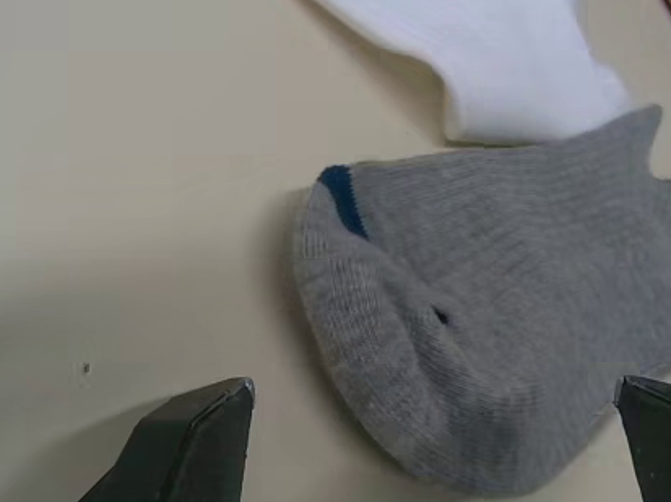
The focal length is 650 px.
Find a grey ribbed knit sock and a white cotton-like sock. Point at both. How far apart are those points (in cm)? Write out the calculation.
Grey ribbed knit sock: pixel (483, 286), depth ~ 14.1 cm
White cotton-like sock: pixel (483, 12), depth ~ 18.4 cm
Difference across the image ~ 8.2 cm
Depth difference = 18.4 - 14.1 = 4.3 cm
Distance = sqrt(difference across the image**2 + depth difference**2) = sqrt(8.2**2 + 4.3**2) = 9.3 cm
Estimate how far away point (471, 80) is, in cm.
17.1
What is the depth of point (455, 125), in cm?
17.4
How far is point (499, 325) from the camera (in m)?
0.138
